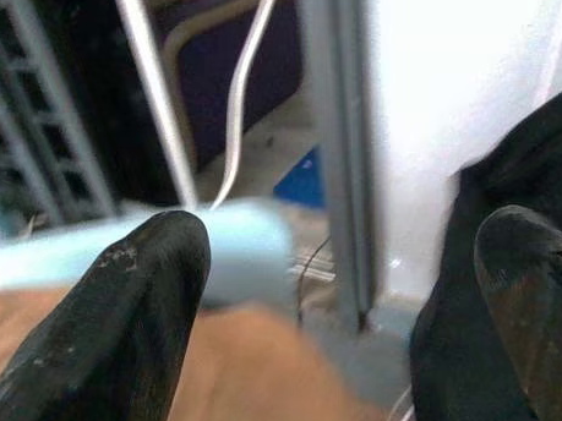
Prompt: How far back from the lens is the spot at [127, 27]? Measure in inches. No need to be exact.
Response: ~40 in

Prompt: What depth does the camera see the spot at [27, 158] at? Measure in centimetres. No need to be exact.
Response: ~116 cm

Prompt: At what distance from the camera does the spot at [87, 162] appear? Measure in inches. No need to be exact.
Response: ~44 in

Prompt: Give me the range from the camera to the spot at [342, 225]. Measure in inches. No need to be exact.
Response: ~34 in

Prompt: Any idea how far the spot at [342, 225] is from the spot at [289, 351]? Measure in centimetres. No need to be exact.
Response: ~59 cm

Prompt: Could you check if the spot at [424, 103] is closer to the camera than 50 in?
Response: yes

